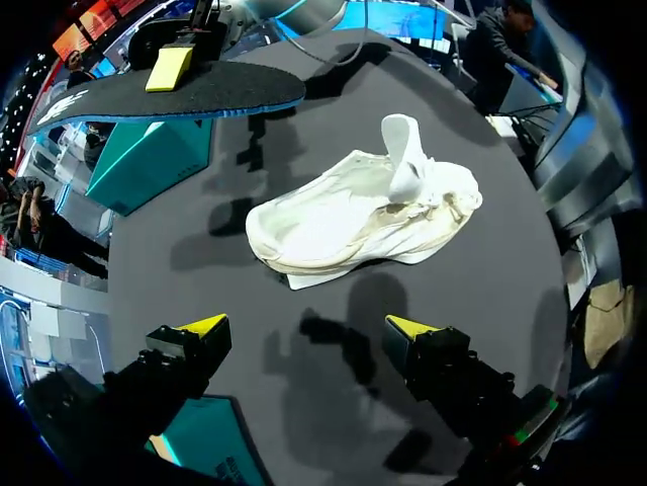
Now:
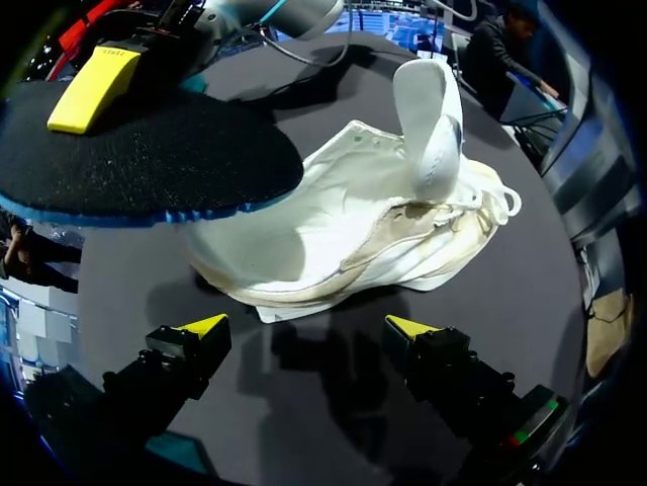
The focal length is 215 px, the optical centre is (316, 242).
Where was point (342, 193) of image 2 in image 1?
[348, 193]
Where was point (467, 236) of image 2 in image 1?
[441, 223]
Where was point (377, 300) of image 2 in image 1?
[373, 270]
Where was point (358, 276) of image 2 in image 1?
[358, 250]
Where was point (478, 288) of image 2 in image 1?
[455, 263]
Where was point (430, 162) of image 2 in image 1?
[395, 186]
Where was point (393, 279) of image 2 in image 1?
[384, 253]
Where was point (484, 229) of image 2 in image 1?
[456, 218]
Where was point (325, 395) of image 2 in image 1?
[337, 344]
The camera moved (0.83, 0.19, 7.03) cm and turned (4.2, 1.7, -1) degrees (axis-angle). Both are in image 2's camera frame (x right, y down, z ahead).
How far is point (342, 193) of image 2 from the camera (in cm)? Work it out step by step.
In image 1: (348, 193)
Lens distortion: small
Without the rotation = (348, 193) rotated by (-4.2, -1.7, 1) degrees = (342, 210)
Shift in y = 210 - 193 = 17 px
Pixels from centre = 210 - 242 = -32 px
Depth = (focal length * move down - pixels from centre * move ahead) / shift = (215 * 0.19 - (-32) * 7.03) / 17 = (40.85 - (-224.96)) / 17 = 265.81 / 17 = 15.6 cm
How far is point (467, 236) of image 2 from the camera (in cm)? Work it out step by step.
In image 1: (441, 223)
Lens distortion: too large to triangulate
Depth ≈ 14.4 cm
